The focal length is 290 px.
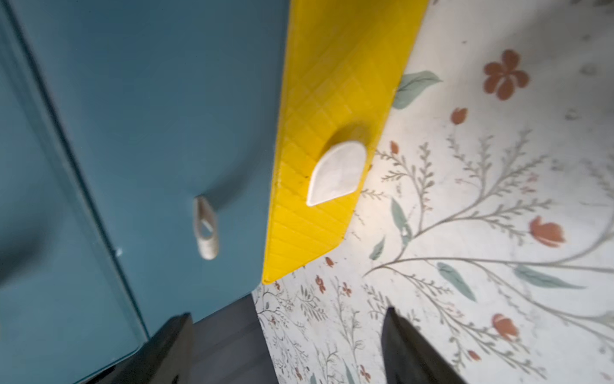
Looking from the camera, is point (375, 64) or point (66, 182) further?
point (375, 64)

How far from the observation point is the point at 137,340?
16.2 centimetres

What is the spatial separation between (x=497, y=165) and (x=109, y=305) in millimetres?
181

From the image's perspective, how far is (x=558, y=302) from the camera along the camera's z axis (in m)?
0.127

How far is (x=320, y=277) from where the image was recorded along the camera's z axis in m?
0.295

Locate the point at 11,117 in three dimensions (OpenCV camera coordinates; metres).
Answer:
(-0.076, -0.018, 0.069)

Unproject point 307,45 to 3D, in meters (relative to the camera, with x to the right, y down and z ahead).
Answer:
(0.000, -0.051, 0.105)

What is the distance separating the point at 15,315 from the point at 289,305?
0.308 meters

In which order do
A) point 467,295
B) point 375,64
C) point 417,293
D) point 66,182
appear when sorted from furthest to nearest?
point 417,293 > point 467,295 > point 375,64 > point 66,182

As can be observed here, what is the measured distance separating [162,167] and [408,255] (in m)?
0.149

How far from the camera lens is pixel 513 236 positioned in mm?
132

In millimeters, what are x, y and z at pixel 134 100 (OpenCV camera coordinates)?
(-52, -26, 83)

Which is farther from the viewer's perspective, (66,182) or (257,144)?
(257,144)

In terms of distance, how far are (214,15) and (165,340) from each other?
87 mm

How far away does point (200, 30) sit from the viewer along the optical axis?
81mm

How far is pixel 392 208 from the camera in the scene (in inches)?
7.34

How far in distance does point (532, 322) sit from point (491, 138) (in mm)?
77

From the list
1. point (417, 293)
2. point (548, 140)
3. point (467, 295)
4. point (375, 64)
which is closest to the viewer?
point (548, 140)

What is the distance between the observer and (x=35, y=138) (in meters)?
0.075

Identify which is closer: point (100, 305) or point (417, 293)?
point (100, 305)

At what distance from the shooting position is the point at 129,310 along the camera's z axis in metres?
0.142

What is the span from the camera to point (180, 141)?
10.1 centimetres

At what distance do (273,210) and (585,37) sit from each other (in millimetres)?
136
